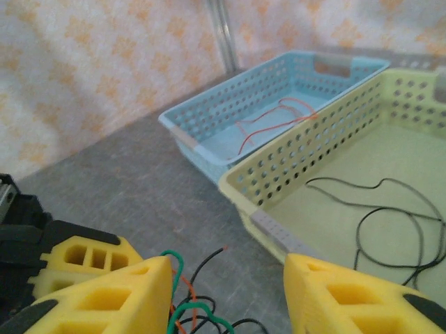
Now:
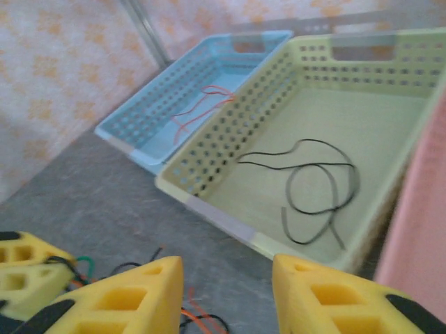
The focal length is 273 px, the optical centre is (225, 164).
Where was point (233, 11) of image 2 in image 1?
[322, 31]
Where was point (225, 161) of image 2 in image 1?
[288, 181]
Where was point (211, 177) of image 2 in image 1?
[270, 194]
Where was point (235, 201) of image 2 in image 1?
[291, 226]
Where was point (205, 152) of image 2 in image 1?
[273, 166]
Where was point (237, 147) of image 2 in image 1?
[303, 169]
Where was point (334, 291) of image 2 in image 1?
on the gripper
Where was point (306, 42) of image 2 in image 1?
[407, 76]
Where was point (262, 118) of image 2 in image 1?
[336, 145]
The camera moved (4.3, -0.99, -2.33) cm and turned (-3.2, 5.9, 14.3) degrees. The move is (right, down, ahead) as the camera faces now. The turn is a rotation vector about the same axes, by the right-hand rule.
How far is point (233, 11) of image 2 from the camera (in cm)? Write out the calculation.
Same point in image 1: (322, 31)
Lens distortion: small
Without the rotation = (322, 31) rotated by (3.2, -5.9, -14.3) degrees = (257, -1)
Shift in x = 257 - 233 = 24 px
Pixels from centre = 257 - 225 = 32 px
Depth = (focal length * move right - pixels from centre * move ahead) / shift = (273 * 4.3 - 32 * (-2.33)) / 24 = (1173.9 - (-74.56)) / 24 = 1248.46 / 24 = 52.0 cm
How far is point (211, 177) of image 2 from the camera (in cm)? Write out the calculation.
Same point in image 1: (270, 194)
Lens distortion: small
Without the rotation = (270, 194) rotated by (3.2, -5.9, -14.3) degrees = (246, 170)
Shift in x = 246 - 211 = 35 px
Pixels from centre = 246 - 225 = 21 px
Depth = (focal length * move right - pixels from centre * move ahead) / shift = (273 * 4.3 - 21 * (-2.33)) / 35 = (1173.9 - (-48.93)) / 35 = 1222.83 / 35 = 34.9 cm
